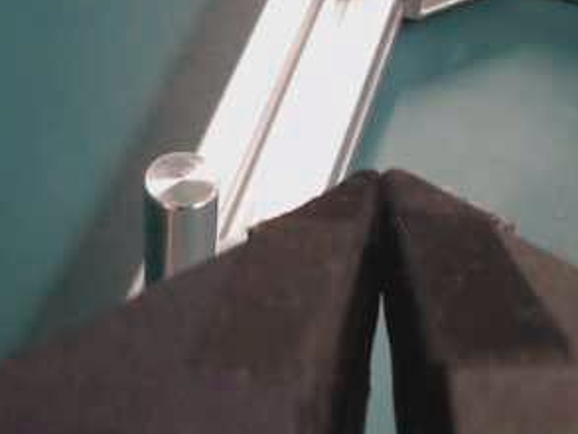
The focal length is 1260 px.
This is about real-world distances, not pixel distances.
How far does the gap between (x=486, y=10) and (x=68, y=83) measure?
0.120m

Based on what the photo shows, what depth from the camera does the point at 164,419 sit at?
0.252ft

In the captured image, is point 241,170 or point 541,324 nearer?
point 541,324

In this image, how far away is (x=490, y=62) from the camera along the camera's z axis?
34.1 centimetres

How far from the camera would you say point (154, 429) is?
7.6cm

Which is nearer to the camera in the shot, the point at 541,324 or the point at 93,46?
the point at 541,324

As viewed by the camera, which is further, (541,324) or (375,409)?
(375,409)

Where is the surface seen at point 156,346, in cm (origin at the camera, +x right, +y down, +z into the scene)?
(-0.9, 0.9, 8.8)

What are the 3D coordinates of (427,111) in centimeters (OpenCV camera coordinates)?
(3.6, -2.8, 32.6)

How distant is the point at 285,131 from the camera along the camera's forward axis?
289 mm

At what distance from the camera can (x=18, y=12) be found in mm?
337

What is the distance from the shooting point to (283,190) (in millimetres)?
276

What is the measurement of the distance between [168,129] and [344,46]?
0.049 meters

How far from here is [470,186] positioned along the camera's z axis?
31.0 cm

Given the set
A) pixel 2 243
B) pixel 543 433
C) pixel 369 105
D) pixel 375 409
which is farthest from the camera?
pixel 369 105

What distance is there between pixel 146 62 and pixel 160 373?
0.831ft

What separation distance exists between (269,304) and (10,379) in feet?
0.072

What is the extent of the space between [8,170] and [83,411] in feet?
0.756

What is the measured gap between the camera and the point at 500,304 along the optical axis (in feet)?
0.304

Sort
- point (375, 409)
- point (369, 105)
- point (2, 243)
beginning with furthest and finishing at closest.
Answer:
point (369, 105), point (2, 243), point (375, 409)

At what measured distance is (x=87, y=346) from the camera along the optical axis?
0.289 feet

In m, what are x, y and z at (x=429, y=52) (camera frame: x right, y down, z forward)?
(0.038, -0.045, 0.341)
